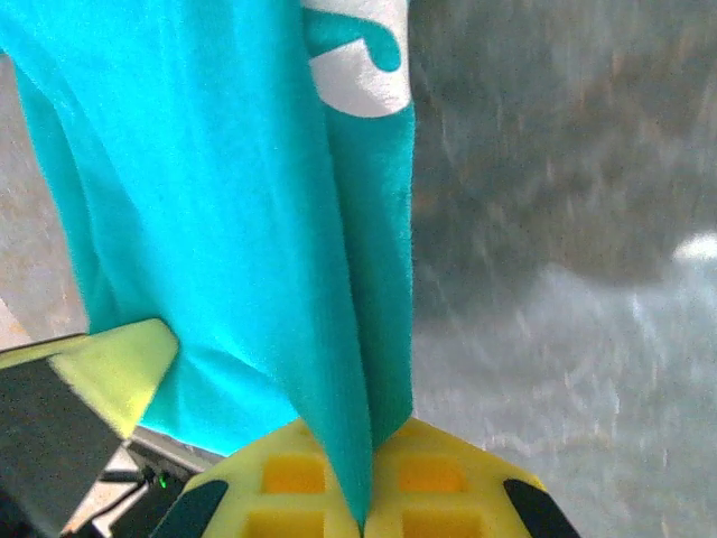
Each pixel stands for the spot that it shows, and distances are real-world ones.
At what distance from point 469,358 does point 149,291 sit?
0.391ft

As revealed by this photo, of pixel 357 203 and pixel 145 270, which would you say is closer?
pixel 357 203

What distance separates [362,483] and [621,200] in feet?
0.238

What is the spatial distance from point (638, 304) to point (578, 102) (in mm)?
46

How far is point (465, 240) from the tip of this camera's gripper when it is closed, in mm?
52

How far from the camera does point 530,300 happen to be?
110 millimetres

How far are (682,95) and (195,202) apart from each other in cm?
11.8

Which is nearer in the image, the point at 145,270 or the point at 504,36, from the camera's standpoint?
the point at 504,36

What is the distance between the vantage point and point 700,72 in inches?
2.81

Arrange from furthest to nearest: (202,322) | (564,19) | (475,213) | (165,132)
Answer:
(202,322) > (165,132) > (475,213) > (564,19)

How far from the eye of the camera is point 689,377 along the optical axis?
0.097 meters

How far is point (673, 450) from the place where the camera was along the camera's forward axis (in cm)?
10.9

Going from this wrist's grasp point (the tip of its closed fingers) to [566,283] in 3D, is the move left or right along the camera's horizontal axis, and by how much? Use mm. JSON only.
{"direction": "right", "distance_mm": 47}

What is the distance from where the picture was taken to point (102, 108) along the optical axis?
143mm

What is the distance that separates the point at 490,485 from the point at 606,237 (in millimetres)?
59

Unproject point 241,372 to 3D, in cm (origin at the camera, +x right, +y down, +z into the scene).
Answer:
(-4.0, 3.6, 14.5)

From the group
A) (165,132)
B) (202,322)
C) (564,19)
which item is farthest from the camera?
(202,322)

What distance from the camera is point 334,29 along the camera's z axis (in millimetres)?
88

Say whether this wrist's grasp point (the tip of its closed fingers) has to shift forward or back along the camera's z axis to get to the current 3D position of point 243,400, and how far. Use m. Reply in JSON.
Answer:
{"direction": "forward", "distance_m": 0.052}

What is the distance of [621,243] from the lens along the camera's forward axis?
91 millimetres

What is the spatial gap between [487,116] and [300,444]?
0.075 meters

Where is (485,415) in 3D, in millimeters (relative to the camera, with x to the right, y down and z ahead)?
(39, 48, 140)

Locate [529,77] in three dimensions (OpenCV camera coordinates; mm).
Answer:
(33, -37, 86)

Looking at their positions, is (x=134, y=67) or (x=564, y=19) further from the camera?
(x=134, y=67)

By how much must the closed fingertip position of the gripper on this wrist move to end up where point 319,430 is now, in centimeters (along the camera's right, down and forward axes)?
(-0.8, -0.6, -1.6)

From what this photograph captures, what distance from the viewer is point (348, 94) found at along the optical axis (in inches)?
3.50

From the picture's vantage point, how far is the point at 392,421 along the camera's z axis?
0.265 feet
